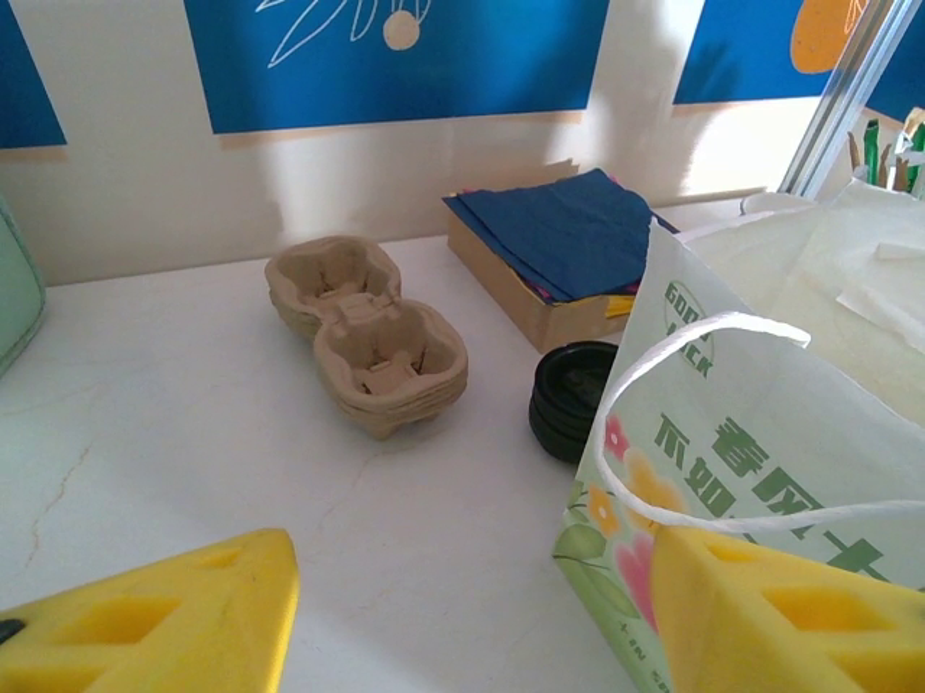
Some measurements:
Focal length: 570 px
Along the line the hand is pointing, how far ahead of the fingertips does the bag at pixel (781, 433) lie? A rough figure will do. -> approx. 3 in
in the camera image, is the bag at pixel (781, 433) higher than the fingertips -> yes
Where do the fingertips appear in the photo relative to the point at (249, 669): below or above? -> above
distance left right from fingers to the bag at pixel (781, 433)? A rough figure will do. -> right: 4 in
